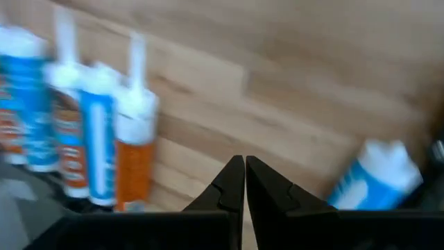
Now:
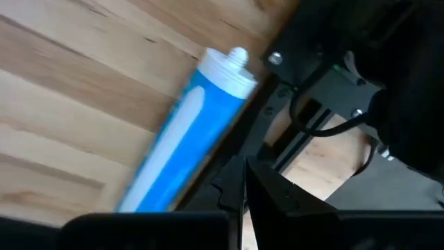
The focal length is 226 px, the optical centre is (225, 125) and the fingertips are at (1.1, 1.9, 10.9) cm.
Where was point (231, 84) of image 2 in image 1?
[391, 177]
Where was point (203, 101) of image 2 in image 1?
[367, 191]
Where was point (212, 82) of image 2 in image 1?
[375, 177]
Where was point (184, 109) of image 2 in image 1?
[349, 197]
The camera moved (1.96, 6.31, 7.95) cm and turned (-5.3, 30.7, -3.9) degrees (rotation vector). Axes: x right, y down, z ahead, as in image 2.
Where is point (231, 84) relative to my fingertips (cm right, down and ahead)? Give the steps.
Same point in image 1: (391, 177)
Lens distortion: small
Without the rotation = (391, 177) rotated by (5.3, -30.7, 3.9) degrees = (244, 153)
Disparity in y = 153 − 84 = 69 px
Pixels from centre = 153 − 125 = 28 px
Depth = (focal length × move down − pixels from centre × move ahead) / disparity = (226 × 6.31 − 28 × 7.95) / 69 = (1426.06 − 222.6) / 69 = 1203.46 / 69 = 17.4 cm
Right of the camera = (x − centre x) × depth / focal length = (231 − 225) × 17.4 / 226 = 0.5 cm
Down from the camera = (y − centre y) × depth / focal length = (84 − 125) × 17.4 / 226 = -3.2 cm
Offset = (right, down, depth) − fingertips = (0.5, -3.2, 17.4) − (1.1, 1.9, 10.9) = (-0.6, -5.1, 6.5) cm
Between the fingers? no
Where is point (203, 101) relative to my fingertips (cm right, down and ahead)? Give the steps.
Same point in image 1: (367, 191)
Lens distortion: small
Without the rotation = (367, 191) rotated by (5.3, -30.7, 3.9) degrees = (226, 165)
Disparity in y = 165 − 101 = 64 px
Pixels from centre = 165 − 125 = 40 px
Depth = (focal length × move down − pixels from centre × move ahead) / disparity = (226 × 6.31 − 40 × 7.95) / 64 = (1426.06 − 318) / 64 = 1108.06 / 64 = 17.3 cm
Right of the camera = (x − centre x) × depth / focal length = (203 − 225) × 17.3 / 226 = -1.7 cm
Down from the camera = (y − centre y) × depth / focal length = (101 − 125) × 17.3 / 226 = -1.8 cm
Offset = (right, down, depth) − fingertips = (-1.7, -1.8, 17.3) − (1.1, 1.9, 10.9) = (-2.8, -3.7, 6.4) cm
Between the fingers? no
